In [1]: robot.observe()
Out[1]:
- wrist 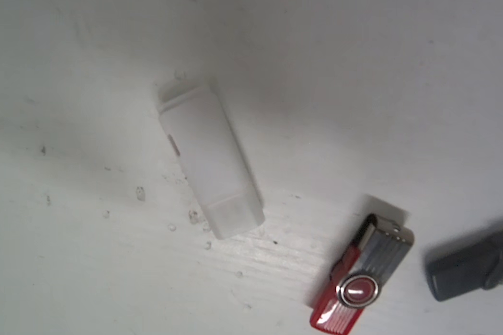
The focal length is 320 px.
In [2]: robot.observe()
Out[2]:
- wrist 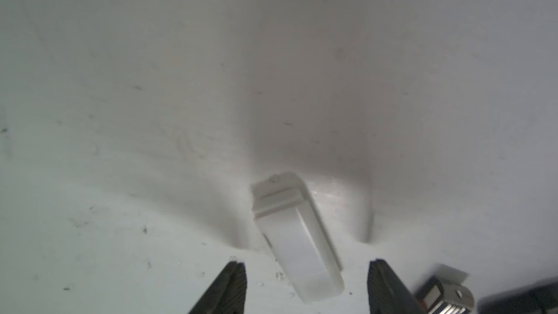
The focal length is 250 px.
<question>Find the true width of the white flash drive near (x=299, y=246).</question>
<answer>about 2.4 cm</answer>
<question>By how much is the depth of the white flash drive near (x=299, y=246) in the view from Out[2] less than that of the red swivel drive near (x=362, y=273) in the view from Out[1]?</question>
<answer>2.8 cm</answer>
